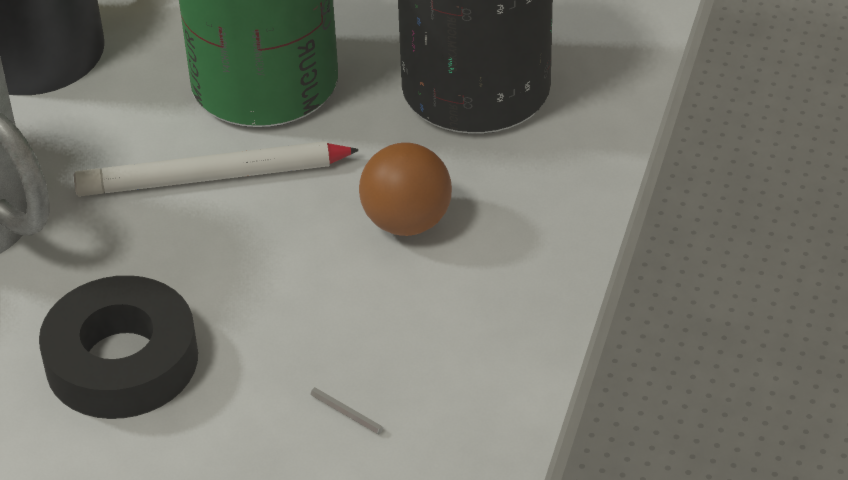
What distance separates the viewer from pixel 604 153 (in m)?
1.01

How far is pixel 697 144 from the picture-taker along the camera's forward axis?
194.3 centimetres

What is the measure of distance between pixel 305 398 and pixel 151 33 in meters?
0.26

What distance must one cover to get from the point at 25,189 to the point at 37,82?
0.470 feet

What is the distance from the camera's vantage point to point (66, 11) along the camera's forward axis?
1.02 meters

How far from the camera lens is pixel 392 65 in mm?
1055

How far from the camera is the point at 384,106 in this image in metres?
1.03

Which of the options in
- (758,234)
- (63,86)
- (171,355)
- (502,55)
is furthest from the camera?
(758,234)

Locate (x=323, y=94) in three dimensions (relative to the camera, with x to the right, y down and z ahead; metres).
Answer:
(-0.049, -0.071, 1.026)

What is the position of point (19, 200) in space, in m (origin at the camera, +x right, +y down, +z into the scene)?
(-0.187, -0.018, 0.965)

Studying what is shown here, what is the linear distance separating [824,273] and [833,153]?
155mm

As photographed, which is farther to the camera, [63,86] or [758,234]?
[758,234]

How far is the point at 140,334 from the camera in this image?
930 millimetres

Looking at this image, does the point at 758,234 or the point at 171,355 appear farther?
the point at 758,234

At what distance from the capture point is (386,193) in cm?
94.1

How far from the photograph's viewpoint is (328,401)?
896 mm

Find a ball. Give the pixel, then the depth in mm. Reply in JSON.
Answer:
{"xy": [405, 189], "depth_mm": 939}

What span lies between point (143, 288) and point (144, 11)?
8.63 inches
